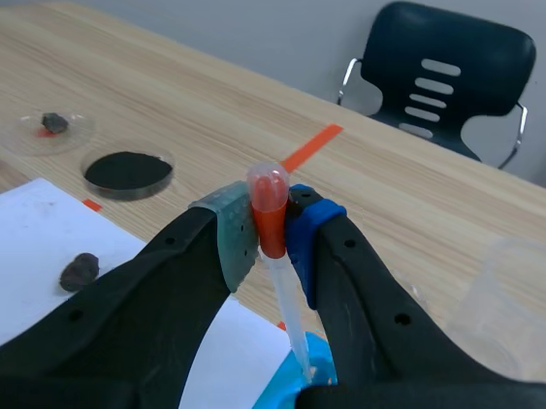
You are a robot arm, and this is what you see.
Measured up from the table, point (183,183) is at 0.0 cm.
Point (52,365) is 20.6 cm above the table.
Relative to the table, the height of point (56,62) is 0.0 cm.
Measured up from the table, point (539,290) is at 6.9 cm.
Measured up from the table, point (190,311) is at 18.4 cm.
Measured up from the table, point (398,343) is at 20.9 cm.
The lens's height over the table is 26.2 cm.
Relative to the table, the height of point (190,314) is 18.4 cm.
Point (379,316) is 20.8 cm above the table.
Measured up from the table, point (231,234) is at 18.7 cm.
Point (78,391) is 21.3 cm above the table.
